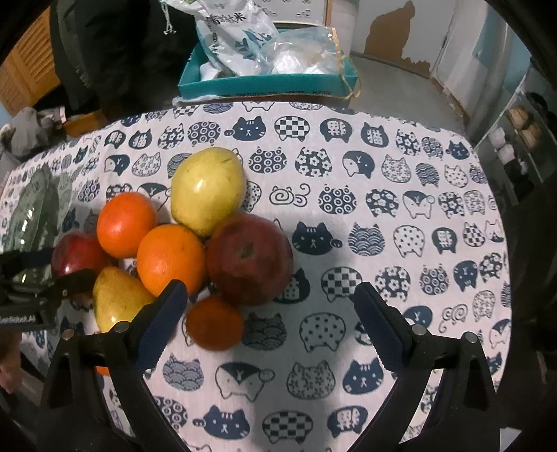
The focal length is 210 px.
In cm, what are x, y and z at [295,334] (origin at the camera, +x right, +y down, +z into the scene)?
(2.2, 9.3, 16.5)

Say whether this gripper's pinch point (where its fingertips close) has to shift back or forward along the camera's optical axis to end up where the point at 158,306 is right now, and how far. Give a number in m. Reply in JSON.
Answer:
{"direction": "back", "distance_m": 0.047}

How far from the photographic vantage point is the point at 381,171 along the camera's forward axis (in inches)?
8.62

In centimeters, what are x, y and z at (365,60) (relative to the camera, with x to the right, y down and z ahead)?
(64.3, -110.5, 101.7)

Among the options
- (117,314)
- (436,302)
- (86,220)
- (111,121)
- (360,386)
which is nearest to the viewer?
(117,314)

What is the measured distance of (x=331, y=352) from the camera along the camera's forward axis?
0.510ft

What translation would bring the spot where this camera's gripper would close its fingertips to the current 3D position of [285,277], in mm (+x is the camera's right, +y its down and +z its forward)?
(10, 0, 18)

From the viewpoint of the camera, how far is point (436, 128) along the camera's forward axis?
222 mm

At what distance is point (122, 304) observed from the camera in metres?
0.121

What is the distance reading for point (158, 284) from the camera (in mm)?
139

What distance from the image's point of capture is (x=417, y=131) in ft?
0.728

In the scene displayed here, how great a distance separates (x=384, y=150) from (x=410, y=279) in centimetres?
15.2

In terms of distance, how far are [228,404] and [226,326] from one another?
3.03 inches

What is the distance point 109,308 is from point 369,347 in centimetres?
21.5

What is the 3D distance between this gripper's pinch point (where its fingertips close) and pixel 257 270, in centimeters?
1.4

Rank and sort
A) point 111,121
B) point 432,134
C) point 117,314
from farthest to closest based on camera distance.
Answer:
point 111,121 → point 432,134 → point 117,314

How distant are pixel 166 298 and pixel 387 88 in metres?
1.347

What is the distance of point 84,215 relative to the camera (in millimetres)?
191

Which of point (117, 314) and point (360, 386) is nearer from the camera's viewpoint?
point (117, 314)

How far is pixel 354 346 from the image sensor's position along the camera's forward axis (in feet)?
0.513

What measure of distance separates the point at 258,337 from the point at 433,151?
0.310 meters

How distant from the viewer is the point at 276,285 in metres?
0.143

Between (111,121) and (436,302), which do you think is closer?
(436,302)

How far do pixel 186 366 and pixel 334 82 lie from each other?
471 mm

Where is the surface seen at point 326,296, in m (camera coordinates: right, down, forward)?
(0.050, 0.063, 0.178)

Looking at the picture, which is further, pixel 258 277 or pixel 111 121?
pixel 111 121

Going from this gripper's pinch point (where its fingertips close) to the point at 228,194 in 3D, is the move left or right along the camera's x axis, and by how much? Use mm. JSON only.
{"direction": "left", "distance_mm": 33}
